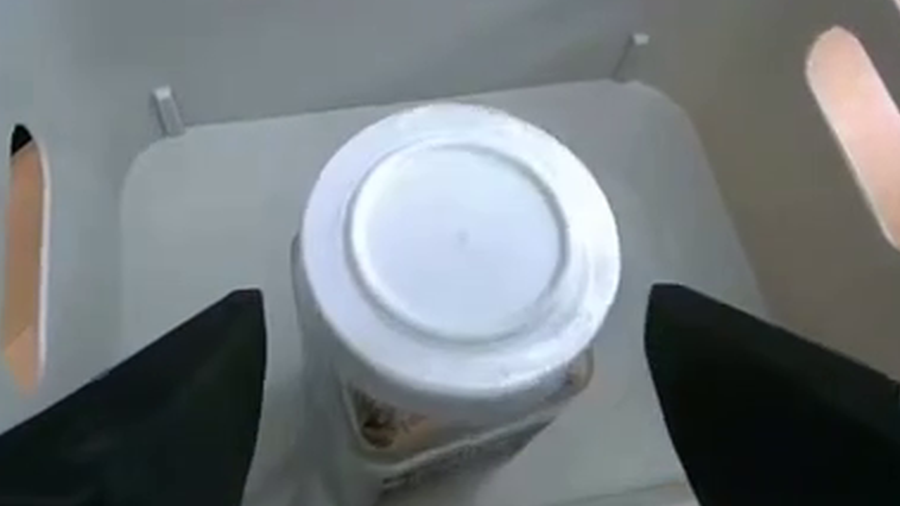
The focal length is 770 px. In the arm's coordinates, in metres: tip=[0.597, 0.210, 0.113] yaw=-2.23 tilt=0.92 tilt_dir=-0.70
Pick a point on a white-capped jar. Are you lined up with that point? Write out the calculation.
White-capped jar: pixel (452, 317)
Where the gripper would land if lowered straight down: (448, 331)
Error right in the image ~ -0.001 m
Error up in the image ~ -0.002 m
Image right, in the arm's axes = (cos(yaw), sin(yaw)) = (cos(-2.23), sin(-2.23)) = (-0.612, -0.790)
Image up, in the arm's axes = (-sin(yaw), cos(yaw)) = (0.790, -0.612)
Move = error right * image right + error up * image up = -0.001 * (-0.612, -0.790) + (-0.002) * (0.790, -0.612) = (-0.001, 0.002) m
New position = tip + move = (0.597, 0.210) + (-0.001, 0.002) = (0.596, 0.212) m
Length of the move = sqrt((-0.001)**2 + 0.002**2) = 0.002 m
Lined up (within 0.02 m)? 0.002 < 0.02, so yes
